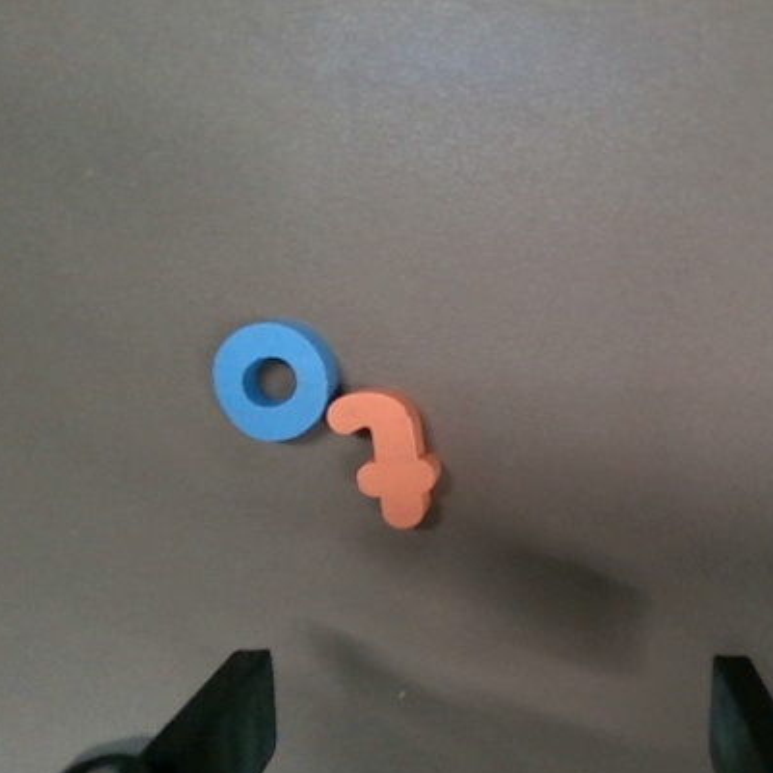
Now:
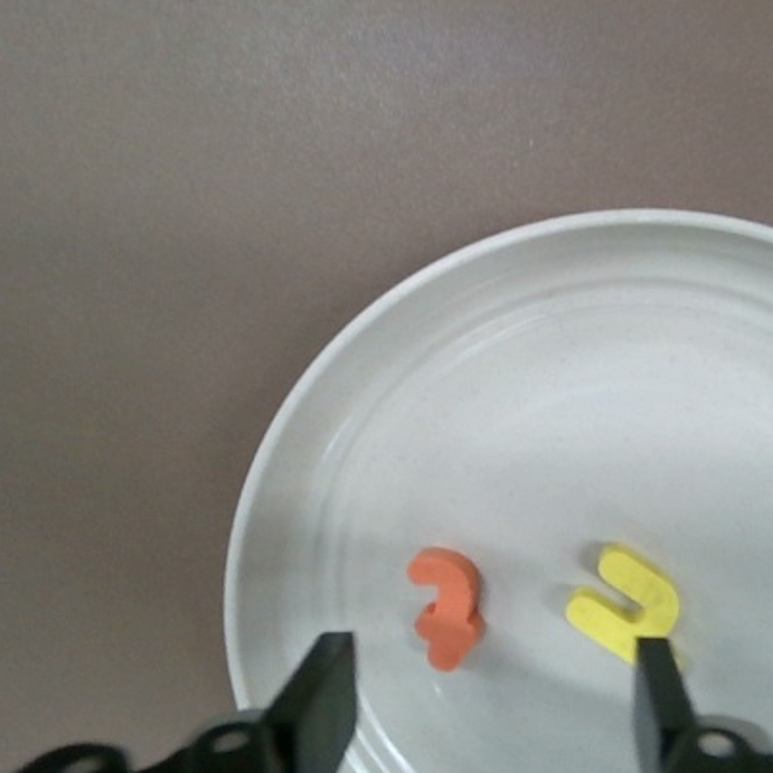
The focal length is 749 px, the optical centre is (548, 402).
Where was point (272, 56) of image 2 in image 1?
out of view
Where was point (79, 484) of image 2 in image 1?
[664, 650]
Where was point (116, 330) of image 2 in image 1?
[753, 477]
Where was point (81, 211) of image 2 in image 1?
[739, 329]
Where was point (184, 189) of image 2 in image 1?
out of view
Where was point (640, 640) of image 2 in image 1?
on the gripper
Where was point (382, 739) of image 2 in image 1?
out of view
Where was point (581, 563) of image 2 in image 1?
out of view
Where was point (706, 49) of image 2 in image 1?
out of view
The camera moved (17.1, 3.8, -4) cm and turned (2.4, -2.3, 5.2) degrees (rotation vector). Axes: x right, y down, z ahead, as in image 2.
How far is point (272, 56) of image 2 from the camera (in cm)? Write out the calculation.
Match in image 1: out of view, so can't triangulate
Estimated depth ≈ 19.0 cm
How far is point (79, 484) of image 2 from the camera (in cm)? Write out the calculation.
Match in image 1: (664, 650)
Lens distortion: small
With the camera's turn undone = (664, 650) rotated by (-2.4, 2.3, -5.2) degrees = (721, 674)
Parallax in x = 721 - 79 = 642 px
Pixels from centre = 721 - 548 = 173 px
Depth = (focal length × move right - pixels from centre × move ahead) / parallax = (749 × 17.1 - 173 × (-4)) / 642 = (12807.9 - (-692)) / 642 = 13499.9 / 642 = 21.0 cm
